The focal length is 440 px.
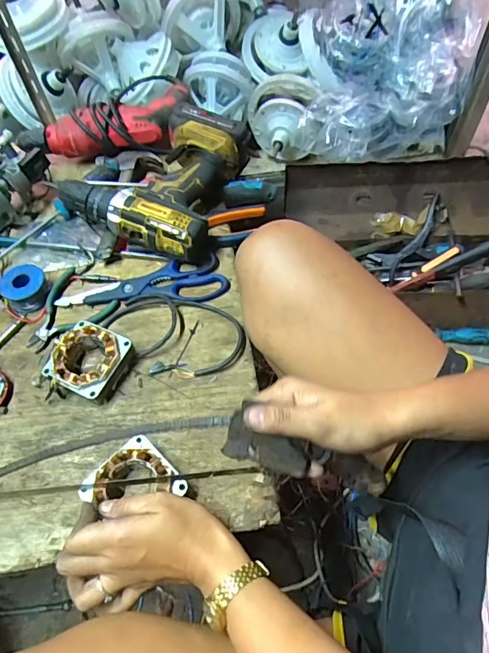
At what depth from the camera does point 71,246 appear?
0.59 metres

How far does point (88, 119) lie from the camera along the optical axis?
637mm

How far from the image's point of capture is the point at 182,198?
0.56 metres

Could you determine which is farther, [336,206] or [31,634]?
[336,206]

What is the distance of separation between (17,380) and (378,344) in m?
0.40

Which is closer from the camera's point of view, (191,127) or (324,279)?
(324,279)

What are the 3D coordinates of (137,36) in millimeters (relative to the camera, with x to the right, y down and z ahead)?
(-206, -560, 845)

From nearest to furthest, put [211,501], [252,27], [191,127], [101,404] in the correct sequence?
[211,501] < [101,404] < [191,127] < [252,27]

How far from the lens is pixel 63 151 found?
660mm

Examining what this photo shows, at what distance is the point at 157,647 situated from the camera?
310 mm

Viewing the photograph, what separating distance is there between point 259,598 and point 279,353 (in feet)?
0.74

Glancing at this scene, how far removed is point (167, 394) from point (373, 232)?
1.893 ft

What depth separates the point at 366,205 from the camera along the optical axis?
0.91 metres

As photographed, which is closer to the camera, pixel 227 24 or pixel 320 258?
pixel 320 258

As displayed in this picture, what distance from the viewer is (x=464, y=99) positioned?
76.3 centimetres

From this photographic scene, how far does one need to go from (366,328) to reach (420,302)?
395mm

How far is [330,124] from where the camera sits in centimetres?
77.0

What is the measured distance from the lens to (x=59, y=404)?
0.48 meters

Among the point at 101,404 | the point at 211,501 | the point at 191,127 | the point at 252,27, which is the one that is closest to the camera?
the point at 211,501

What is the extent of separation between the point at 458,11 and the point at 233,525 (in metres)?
0.91

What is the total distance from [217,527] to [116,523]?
81 mm

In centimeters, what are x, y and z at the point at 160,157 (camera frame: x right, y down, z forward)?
(-13.0, -25.9, 67.1)

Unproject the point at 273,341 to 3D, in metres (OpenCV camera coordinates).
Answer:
(0.031, 0.016, 0.466)
